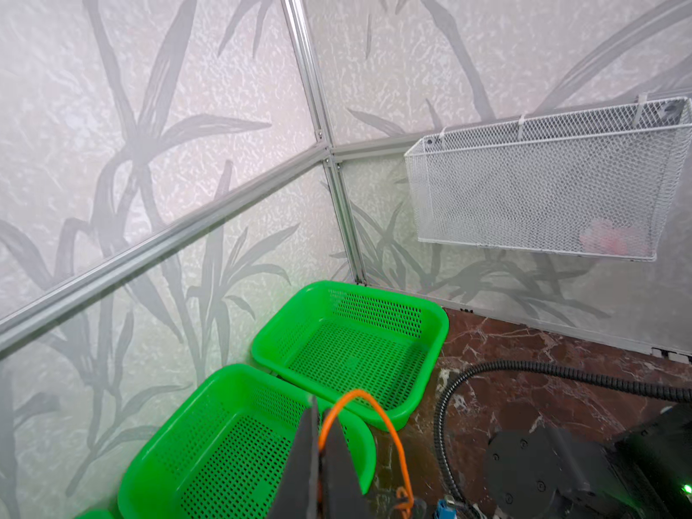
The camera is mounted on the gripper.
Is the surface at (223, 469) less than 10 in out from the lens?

nope

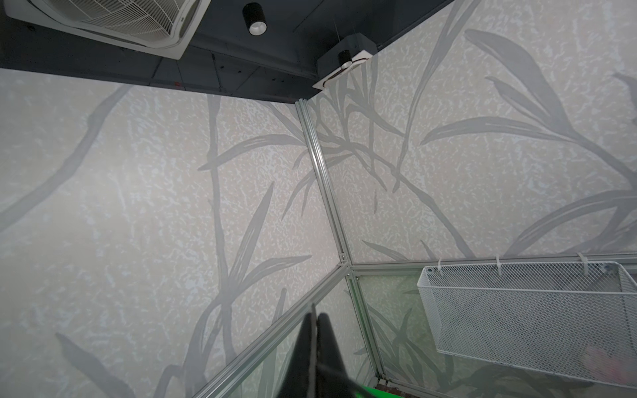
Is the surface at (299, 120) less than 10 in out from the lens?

nope

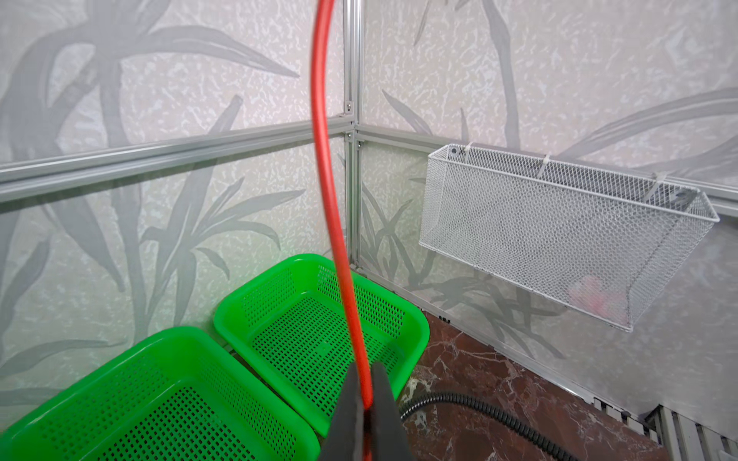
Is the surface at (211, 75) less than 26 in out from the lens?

yep

